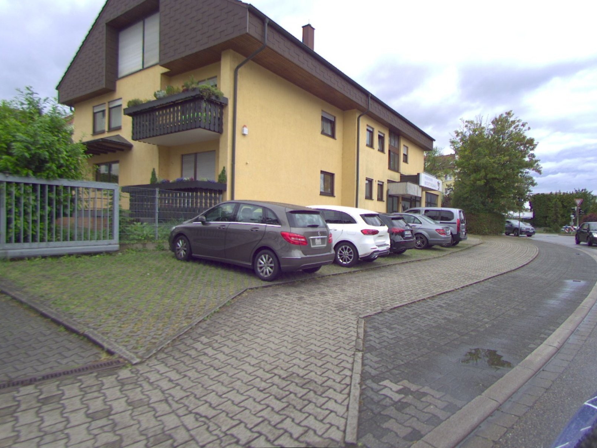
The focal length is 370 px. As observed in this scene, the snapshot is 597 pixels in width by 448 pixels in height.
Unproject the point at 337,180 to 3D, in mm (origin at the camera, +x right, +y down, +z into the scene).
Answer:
(2017, -2147, 18902)

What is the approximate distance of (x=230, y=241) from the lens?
8005mm

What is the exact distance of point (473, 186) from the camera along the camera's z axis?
3176 centimetres

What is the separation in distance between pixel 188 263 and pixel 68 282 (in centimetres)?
277

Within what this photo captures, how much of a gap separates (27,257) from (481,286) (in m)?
9.47

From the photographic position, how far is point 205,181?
38.6 ft

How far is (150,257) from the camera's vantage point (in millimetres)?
8944

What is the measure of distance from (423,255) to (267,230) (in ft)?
24.6

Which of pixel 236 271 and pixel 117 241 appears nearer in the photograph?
pixel 236 271

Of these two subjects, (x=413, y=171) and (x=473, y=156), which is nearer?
(x=413, y=171)

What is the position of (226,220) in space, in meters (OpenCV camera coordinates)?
(-1.61, -0.09, 8.30)

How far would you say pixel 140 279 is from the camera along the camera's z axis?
6.70m

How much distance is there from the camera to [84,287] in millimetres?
5796

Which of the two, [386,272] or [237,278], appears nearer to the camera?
[237,278]

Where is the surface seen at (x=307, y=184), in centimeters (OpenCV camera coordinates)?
(40, -169, 1661)

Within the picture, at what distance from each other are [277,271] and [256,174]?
711 centimetres

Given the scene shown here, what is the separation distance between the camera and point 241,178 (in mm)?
13165

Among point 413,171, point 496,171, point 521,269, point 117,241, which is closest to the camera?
point 117,241

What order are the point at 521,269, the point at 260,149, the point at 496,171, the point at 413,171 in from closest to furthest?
the point at 521,269, the point at 260,149, the point at 413,171, the point at 496,171

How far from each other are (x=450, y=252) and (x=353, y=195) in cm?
593

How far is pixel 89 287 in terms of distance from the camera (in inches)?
232

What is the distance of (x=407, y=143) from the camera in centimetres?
2525

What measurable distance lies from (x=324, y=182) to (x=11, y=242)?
1432cm
